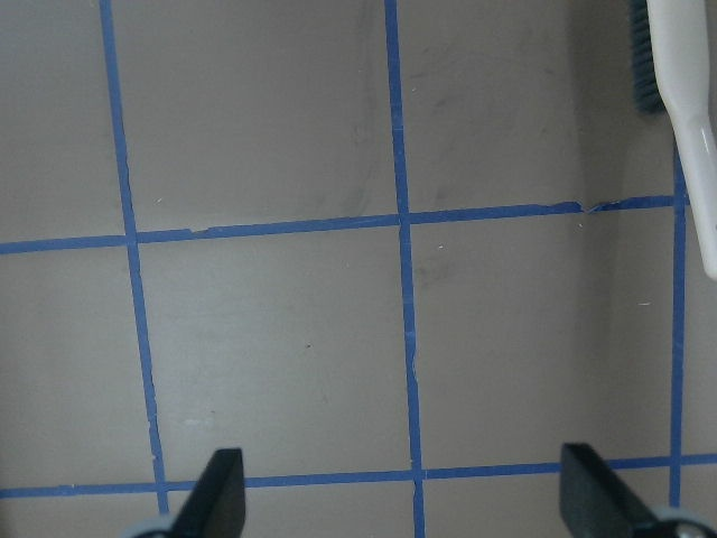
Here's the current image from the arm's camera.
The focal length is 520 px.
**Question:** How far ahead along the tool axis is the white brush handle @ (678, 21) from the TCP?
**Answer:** 23.5 cm

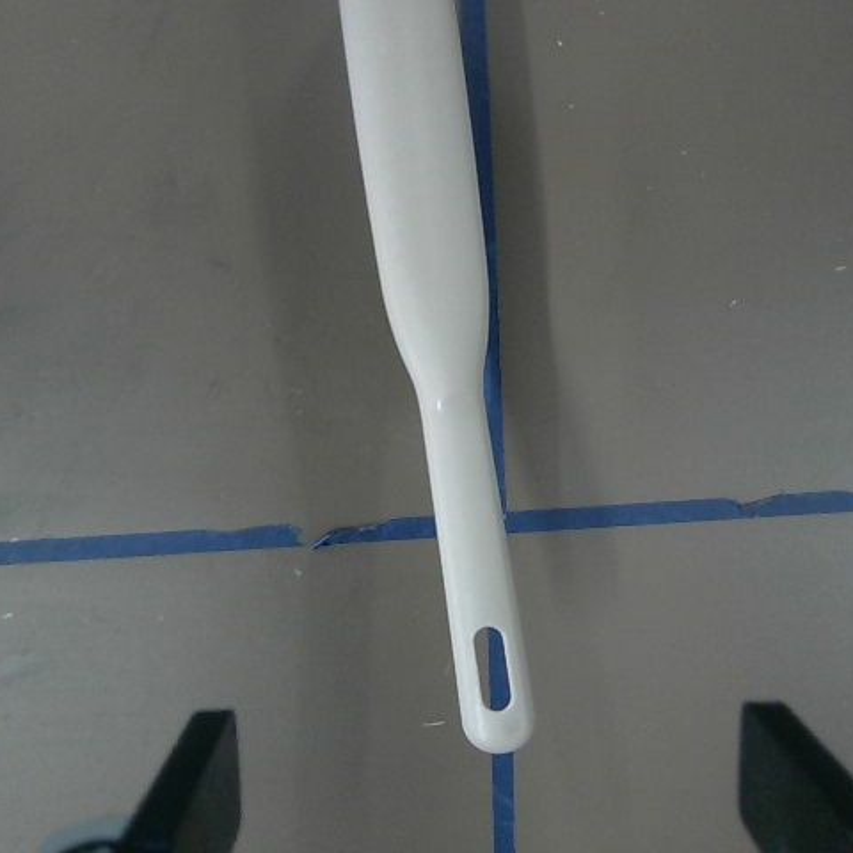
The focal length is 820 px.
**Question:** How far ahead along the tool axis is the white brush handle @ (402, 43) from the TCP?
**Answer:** 13.5 cm

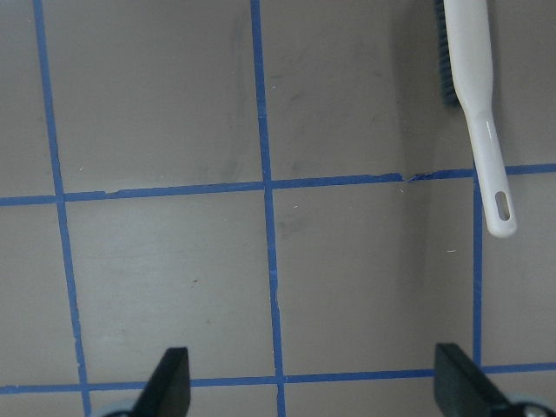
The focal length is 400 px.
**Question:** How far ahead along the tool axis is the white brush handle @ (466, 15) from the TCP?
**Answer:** 24.2 cm

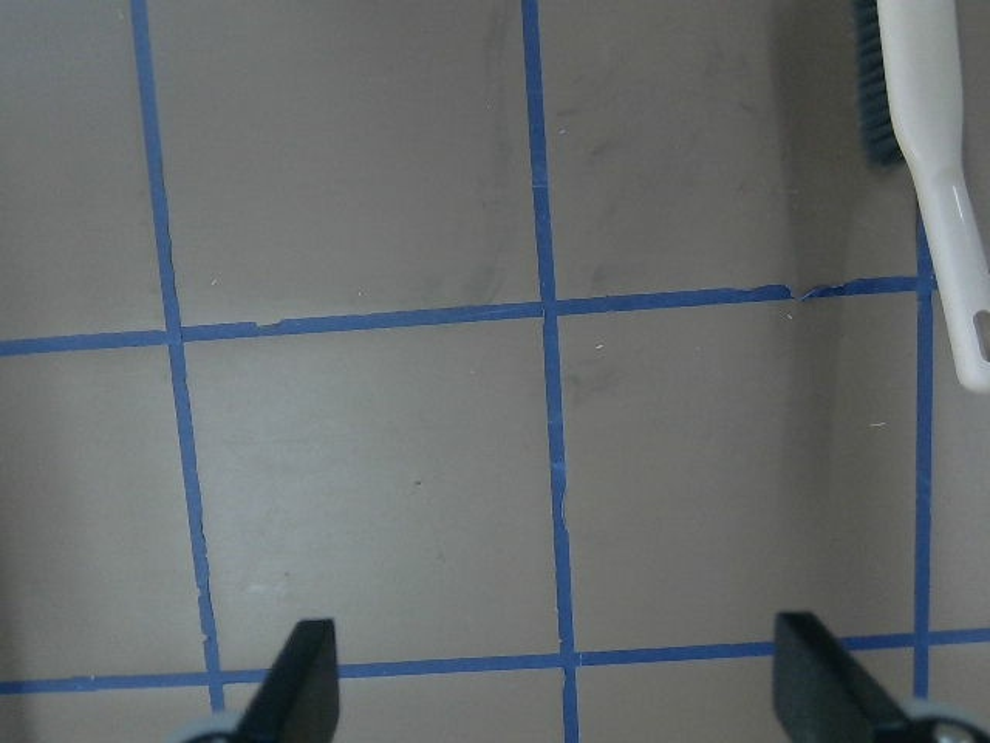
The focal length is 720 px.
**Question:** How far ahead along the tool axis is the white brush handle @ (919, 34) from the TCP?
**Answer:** 24.2 cm

